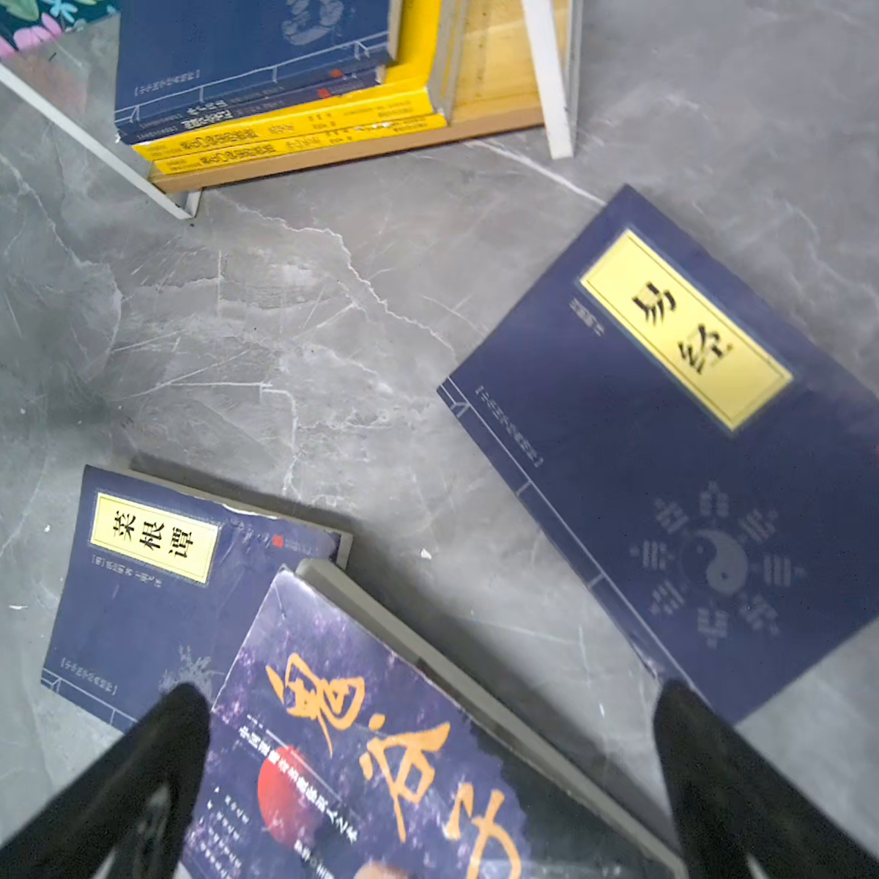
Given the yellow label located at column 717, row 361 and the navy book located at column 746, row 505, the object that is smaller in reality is the yellow label.
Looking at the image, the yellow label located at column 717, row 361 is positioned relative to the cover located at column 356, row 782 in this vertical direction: up.
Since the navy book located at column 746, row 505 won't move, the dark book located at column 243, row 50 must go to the right in the image to meet it.
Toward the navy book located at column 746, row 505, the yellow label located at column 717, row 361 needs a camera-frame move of 0.5 centimeters right, 5.6 centimeters down and 1.2 centimeters back.
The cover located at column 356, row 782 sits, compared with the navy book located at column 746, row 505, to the left in the photo.
